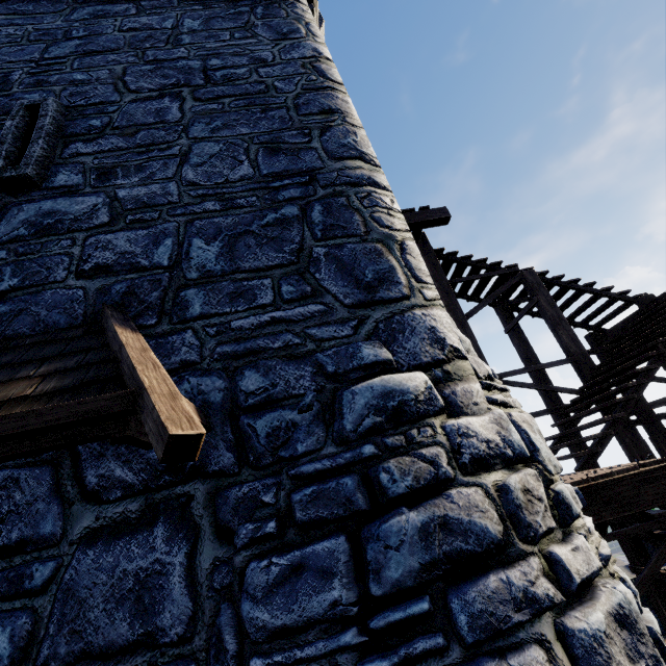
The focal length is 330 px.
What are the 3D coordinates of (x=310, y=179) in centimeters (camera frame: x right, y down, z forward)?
(-24, -165, 357)

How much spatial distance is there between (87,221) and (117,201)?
346 mm

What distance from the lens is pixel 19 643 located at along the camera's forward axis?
5.89 ft

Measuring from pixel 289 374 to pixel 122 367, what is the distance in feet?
3.54

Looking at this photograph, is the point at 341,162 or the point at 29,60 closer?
the point at 341,162

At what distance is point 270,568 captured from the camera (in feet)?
6.03

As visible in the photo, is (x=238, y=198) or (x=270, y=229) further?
(x=238, y=198)

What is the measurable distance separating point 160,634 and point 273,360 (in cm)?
168

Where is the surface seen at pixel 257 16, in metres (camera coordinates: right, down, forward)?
(-1.25, -5.24, 5.50)

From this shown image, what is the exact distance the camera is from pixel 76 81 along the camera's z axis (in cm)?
454

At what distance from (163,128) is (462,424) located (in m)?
4.60

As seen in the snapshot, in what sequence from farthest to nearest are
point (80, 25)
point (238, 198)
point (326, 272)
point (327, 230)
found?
point (80, 25)
point (238, 198)
point (327, 230)
point (326, 272)

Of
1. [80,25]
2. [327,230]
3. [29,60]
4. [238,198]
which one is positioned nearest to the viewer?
[327,230]

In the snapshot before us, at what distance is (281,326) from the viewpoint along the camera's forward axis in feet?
8.92

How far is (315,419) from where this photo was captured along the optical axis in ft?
7.73

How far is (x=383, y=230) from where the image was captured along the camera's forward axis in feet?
10.6

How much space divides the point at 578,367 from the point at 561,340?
69cm

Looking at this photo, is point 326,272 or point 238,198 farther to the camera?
point 238,198

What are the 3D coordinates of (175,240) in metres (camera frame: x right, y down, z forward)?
(-1.50, -0.87, 3.16)

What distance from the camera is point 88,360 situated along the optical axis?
2.19 metres

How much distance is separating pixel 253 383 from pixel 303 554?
1145 mm

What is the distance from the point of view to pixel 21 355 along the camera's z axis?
7.70 ft

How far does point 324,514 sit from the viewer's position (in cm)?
195
